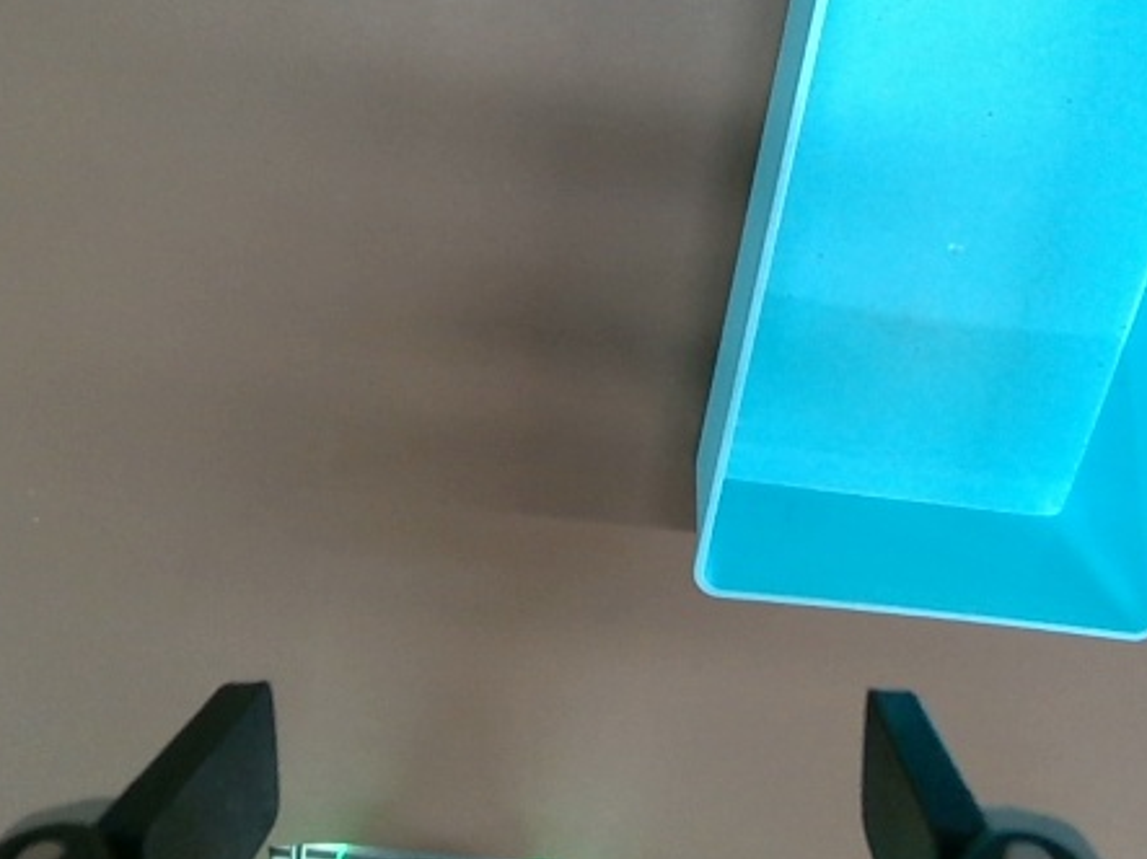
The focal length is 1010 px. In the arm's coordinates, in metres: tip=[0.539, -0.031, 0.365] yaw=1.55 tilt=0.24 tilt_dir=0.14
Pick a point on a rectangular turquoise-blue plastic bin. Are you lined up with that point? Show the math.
Rectangular turquoise-blue plastic bin: at (1068, 138)
Where the gripper would land: (586, 215)
Gap right in the image ≈ 0.243 m
Gap up in the image ≈ 0.036 m
Image right, in the arm's axes = (cos(yaw), sin(yaw)) = (cos(1.55), sin(1.55)) = (0.021, 1.000)
Image up, in the arm's axes = (-sin(yaw), cos(yaw)) = (-1.000, 0.021)
Move = gap right · image right + gap up · image up = 0.243 · (0.021, 1.000) + 0.036 · (-1.000, 0.021) = (-0.031, 0.244) m
New position = tip + move = (0.539, -0.031) + (-0.031, 0.244) = (0.508, 0.213) m
Distance to move = √((-0.031)² + 0.244²) = 0.246 m
Lined up (within 0.02 m)? 0.246 ≥ 0.02, so no
